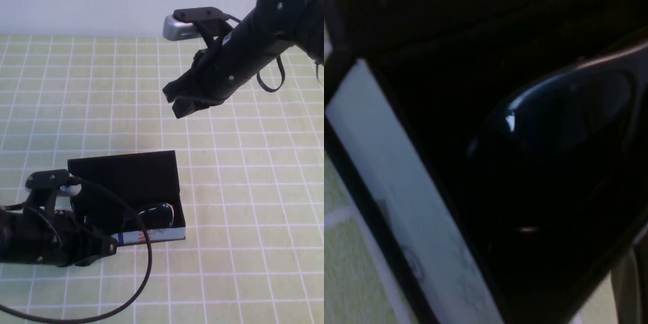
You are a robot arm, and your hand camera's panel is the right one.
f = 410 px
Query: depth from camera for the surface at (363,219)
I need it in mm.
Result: 111 mm
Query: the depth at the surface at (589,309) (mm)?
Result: 144 mm
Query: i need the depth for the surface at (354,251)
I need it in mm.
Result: 110 mm
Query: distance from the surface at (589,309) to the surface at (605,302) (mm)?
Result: 7 mm
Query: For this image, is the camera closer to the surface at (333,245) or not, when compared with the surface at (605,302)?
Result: yes
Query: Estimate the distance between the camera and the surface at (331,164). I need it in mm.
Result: 110 mm
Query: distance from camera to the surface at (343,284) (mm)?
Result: 107 mm
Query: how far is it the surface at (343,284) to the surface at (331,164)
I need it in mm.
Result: 32 mm
